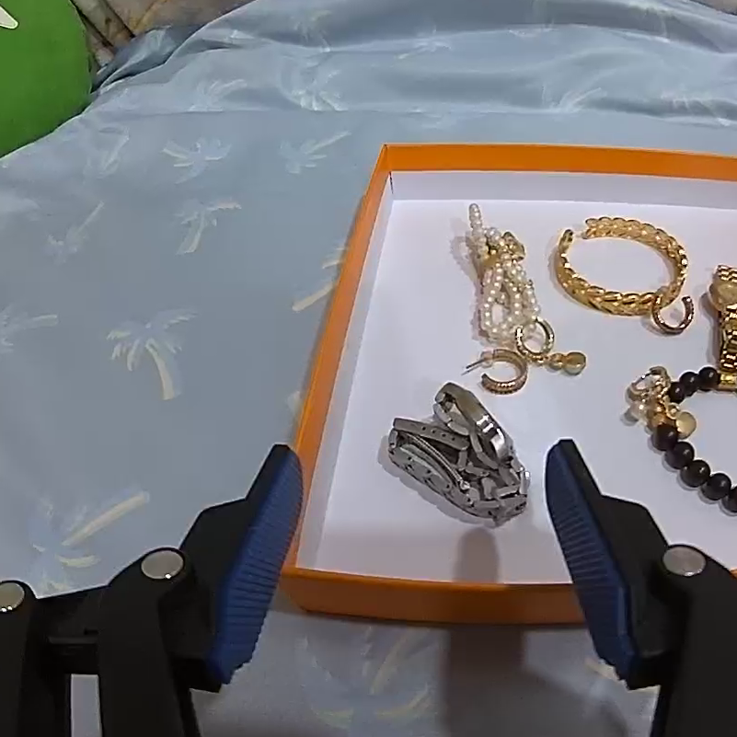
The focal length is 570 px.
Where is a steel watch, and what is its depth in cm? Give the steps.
Pixel: (458, 466)
Opposite edges: (424, 422), (517, 515)
Size in the image = sqrt((517 - 424)^2 + (515 - 422)^2) = 132 px
Physical size: about 3.9 cm
Depth = focal length * physical size / size in the image = 570 * 3.9 / 132 = 16.8 cm
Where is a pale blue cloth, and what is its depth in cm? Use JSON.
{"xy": [55, 305], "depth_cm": 23.8}
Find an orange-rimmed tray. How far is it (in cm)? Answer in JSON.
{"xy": [605, 420], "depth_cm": 17.7}
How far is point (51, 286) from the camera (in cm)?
24.9
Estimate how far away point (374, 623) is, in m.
0.13
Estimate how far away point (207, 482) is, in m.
0.17
